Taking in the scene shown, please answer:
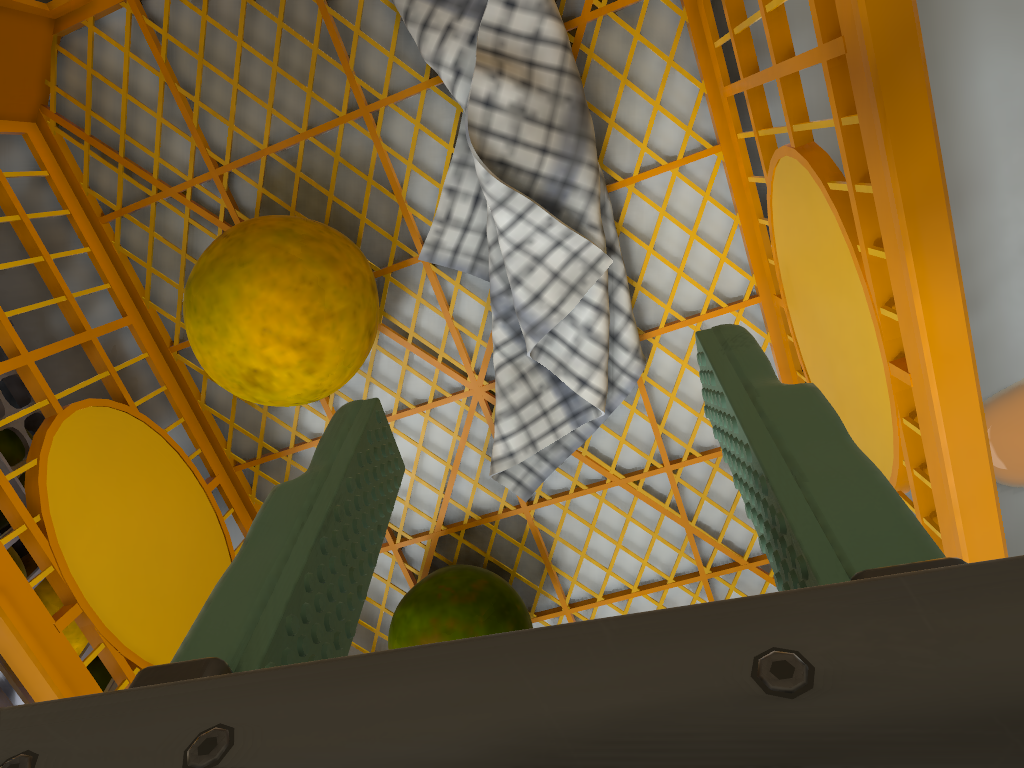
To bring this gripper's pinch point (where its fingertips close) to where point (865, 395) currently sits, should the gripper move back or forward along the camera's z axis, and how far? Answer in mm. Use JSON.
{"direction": "forward", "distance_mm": 60}

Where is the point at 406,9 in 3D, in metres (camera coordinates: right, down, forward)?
(-0.038, -0.134, 0.246)

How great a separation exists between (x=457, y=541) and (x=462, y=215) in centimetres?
15.6

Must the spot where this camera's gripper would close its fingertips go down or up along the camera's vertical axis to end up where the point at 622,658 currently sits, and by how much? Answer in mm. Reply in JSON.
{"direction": "down", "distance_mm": 20}

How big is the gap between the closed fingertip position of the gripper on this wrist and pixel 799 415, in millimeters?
60

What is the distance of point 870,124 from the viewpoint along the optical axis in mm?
153

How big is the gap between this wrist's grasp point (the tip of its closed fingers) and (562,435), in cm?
14.8

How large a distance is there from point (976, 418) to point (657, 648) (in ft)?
0.48

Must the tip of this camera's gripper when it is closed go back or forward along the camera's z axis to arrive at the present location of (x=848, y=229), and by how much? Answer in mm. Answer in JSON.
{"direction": "forward", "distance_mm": 31}

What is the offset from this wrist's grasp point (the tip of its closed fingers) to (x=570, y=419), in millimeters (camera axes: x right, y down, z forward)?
(19, 11, 146)

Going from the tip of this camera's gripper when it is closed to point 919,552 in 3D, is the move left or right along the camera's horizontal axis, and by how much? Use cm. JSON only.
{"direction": "right", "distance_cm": 3.9}

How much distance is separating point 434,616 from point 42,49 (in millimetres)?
271

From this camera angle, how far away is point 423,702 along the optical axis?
61 millimetres

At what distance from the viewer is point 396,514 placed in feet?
1.09

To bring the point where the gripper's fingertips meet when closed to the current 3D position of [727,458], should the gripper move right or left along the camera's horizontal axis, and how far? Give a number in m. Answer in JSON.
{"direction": "right", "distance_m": 0.033}

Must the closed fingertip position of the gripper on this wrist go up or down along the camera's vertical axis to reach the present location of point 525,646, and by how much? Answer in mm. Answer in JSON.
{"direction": "down", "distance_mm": 20}

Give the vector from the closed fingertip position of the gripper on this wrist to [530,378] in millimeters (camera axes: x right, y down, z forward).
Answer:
(1, -7, 140)

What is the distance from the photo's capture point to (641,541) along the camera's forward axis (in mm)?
328

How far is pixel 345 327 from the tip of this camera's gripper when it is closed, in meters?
0.12

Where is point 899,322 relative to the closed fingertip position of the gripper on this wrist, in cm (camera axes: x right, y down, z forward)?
(9.0, -2.0, 2.0)
